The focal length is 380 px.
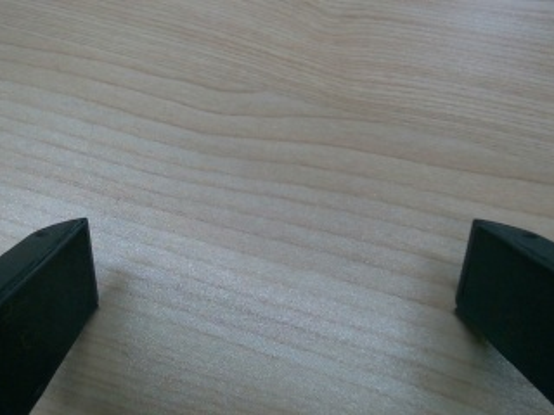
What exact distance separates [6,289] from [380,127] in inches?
4.40

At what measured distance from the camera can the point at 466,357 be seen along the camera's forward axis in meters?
0.099

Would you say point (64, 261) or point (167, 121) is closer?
point (64, 261)

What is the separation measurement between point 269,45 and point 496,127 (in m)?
0.082

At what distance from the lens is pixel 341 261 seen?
0.351 feet

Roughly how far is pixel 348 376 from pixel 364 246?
0.035 m

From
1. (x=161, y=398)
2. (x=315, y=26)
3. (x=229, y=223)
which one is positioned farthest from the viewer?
(x=315, y=26)

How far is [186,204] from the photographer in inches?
4.36

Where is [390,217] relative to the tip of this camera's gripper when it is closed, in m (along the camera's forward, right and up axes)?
(0.001, 0.035, 0.004)

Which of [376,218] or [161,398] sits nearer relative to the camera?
[161,398]

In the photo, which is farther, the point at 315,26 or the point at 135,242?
the point at 315,26

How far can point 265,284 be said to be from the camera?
0.103 metres

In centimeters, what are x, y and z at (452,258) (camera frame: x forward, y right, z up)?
(11.0, 4.9, -1.4)

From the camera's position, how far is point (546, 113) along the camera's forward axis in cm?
13.4

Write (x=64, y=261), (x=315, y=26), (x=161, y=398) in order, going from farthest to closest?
(x=315, y=26)
(x=161, y=398)
(x=64, y=261)

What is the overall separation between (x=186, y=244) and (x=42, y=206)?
0.152ft

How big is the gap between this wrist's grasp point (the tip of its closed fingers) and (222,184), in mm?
20

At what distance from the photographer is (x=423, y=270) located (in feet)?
0.354

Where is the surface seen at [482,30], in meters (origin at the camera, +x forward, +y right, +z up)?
(0.149, 0.077, 0.067)

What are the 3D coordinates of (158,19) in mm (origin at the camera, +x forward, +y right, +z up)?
(142, -46, 73)

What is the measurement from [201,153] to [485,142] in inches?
3.60

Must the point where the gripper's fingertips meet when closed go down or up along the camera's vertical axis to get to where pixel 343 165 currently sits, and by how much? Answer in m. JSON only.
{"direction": "up", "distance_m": 0.020}

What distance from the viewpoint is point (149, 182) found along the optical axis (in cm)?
11.3

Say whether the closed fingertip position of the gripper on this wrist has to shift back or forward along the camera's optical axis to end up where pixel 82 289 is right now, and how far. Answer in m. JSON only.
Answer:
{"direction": "back", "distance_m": 0.037}

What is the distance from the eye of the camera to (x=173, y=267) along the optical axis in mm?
103

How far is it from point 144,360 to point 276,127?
8.0cm

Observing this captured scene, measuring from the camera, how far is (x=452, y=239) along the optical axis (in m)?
0.113
